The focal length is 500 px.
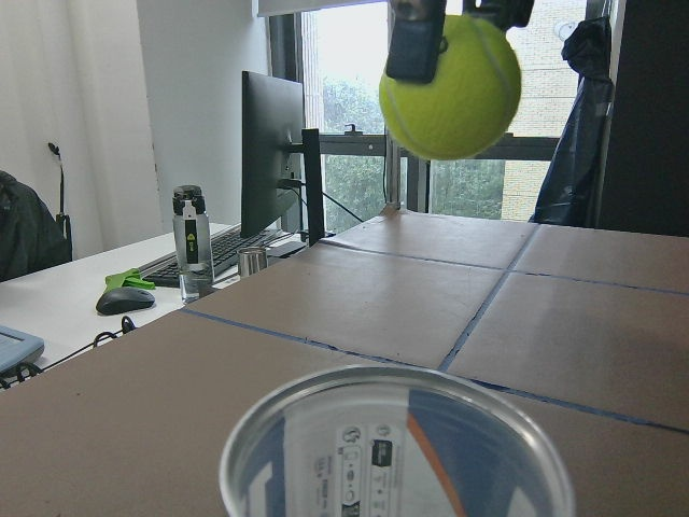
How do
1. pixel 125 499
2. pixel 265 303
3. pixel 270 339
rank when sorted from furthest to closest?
pixel 265 303
pixel 270 339
pixel 125 499

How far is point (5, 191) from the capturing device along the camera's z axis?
1.203m

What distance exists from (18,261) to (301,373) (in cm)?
99.9

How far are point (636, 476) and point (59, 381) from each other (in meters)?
0.567

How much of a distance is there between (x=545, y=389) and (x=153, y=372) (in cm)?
42.8

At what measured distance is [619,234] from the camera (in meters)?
1.135

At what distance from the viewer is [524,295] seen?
778 mm

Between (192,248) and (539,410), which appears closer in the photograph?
(539,410)

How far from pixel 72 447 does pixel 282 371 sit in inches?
8.47

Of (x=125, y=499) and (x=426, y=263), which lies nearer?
(x=125, y=499)

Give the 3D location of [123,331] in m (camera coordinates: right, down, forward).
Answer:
(-0.328, 0.103, 0.741)

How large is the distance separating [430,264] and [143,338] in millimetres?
518

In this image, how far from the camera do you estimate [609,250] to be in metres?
1.004

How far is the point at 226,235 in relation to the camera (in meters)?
1.497

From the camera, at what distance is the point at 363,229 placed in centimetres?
120.3

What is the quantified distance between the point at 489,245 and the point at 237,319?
1.937 ft

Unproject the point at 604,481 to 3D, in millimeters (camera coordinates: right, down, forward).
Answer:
(203, 173, 391)

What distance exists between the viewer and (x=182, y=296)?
1.021 metres

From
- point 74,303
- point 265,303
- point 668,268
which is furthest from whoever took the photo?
point 74,303

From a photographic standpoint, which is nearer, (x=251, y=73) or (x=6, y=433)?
(x=6, y=433)

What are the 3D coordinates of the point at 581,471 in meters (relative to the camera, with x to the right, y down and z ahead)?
(0.191, 0.170, 0.404)

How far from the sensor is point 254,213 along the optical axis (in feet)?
3.332

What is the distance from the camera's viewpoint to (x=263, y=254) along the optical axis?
3.193ft
